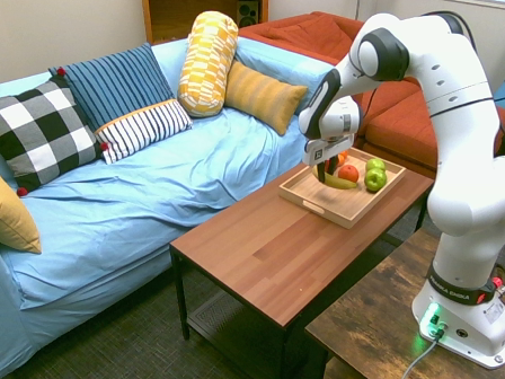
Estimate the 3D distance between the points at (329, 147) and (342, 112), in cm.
19.7
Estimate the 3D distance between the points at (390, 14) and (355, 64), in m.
0.132
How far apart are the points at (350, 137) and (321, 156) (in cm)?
12.7
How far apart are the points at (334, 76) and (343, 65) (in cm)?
3.1
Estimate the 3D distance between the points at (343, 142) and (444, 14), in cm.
60.3
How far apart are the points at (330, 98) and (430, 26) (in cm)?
31.2
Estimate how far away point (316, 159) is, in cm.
139.2
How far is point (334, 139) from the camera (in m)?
1.368
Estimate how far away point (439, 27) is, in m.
0.855
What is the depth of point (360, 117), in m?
1.241
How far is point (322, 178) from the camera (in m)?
1.486
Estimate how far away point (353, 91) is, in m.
1.085
